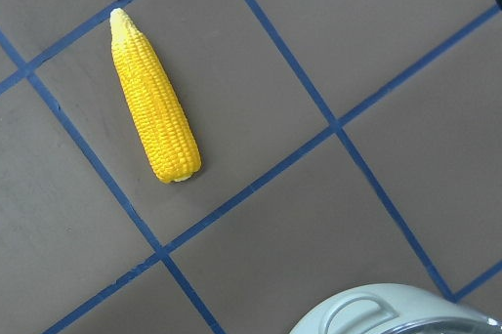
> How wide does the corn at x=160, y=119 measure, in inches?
Close to 2 inches.
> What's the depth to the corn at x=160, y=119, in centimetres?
44 centimetres from the camera.
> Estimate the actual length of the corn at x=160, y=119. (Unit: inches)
Best guess, 7 inches.
